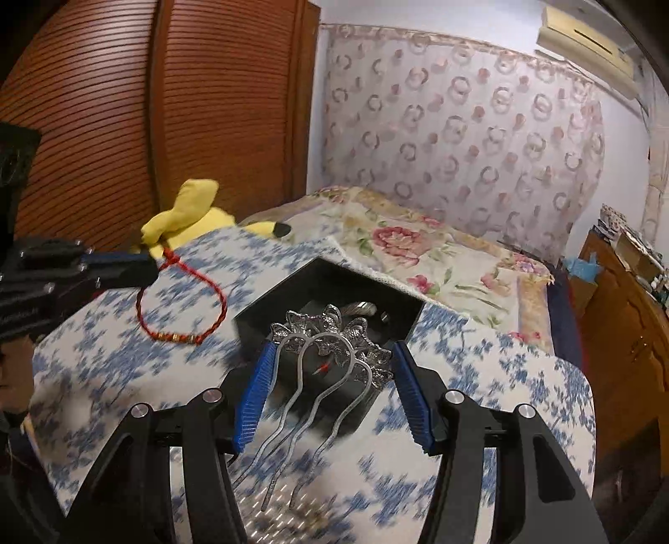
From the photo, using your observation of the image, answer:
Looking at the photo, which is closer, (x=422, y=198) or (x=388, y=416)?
(x=388, y=416)

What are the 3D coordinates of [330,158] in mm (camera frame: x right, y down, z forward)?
(-25, -1100, 2105)

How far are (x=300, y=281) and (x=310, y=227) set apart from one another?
0.791m

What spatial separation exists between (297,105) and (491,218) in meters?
1.580

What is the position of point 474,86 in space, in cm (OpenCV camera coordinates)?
(100.7, -139.2, 122.5)

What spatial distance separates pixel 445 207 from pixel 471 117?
30.06 inches

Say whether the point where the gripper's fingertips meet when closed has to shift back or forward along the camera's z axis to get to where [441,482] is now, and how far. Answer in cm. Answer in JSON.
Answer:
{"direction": "back", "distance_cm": 8.5}

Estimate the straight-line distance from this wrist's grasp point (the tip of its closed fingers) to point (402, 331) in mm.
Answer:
148

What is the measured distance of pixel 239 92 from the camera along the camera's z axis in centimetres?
77.6

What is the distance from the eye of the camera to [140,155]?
59.1 centimetres

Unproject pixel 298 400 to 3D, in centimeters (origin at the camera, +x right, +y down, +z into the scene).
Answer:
(-3.1, 10.4, 20.9)

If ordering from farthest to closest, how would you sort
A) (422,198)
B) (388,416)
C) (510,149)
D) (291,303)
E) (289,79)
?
(422,198), (510,149), (289,79), (291,303), (388,416)

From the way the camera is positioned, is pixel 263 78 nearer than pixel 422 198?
Yes

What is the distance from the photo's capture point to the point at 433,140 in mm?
1615

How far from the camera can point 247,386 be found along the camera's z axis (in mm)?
84

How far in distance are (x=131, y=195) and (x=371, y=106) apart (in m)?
1.819

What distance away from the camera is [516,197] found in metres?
1.483

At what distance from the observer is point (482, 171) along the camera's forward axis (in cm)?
154.1

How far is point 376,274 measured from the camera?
82.3 cm

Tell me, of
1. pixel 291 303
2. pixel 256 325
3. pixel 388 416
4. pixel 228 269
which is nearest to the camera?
pixel 388 416

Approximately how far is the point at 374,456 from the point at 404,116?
2.080 meters

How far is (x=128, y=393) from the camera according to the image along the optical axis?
179 mm

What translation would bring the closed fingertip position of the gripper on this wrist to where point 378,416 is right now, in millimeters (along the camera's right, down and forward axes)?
(38, 80, 72)

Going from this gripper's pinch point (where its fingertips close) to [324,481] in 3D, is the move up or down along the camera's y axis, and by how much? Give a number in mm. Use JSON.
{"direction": "down", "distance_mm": 114}

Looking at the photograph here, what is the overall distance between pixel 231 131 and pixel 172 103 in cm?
30.6

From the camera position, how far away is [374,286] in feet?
0.863

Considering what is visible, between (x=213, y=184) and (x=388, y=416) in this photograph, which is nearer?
(x=388, y=416)
